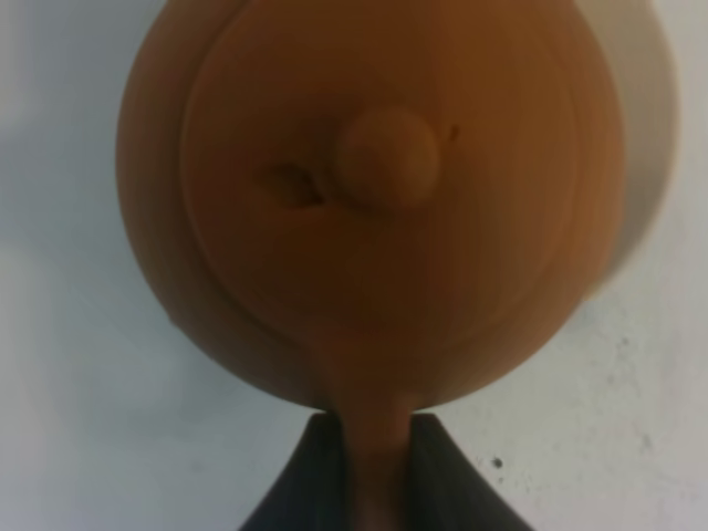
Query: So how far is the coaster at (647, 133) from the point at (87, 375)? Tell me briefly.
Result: About 15.8 cm apart.
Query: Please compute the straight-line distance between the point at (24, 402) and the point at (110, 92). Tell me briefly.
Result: Around 8.7 cm, point to point.
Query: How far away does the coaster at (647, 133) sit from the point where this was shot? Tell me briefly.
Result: That's 16.7 cm.
